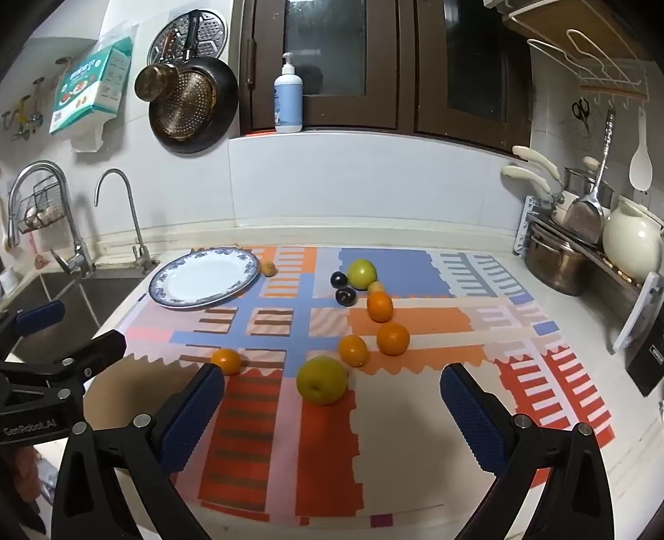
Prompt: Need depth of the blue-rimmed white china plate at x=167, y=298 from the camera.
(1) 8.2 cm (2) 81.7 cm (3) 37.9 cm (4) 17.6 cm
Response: 3

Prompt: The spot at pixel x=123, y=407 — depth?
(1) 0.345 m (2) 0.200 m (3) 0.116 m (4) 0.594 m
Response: 2

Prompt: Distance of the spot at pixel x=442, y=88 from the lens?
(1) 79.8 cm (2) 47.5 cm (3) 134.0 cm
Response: 2

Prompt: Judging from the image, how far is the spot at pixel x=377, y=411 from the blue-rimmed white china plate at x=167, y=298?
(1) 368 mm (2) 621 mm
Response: 1

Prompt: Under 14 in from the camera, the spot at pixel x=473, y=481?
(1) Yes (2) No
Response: 1

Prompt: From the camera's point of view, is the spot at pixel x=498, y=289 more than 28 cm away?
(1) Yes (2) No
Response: 1

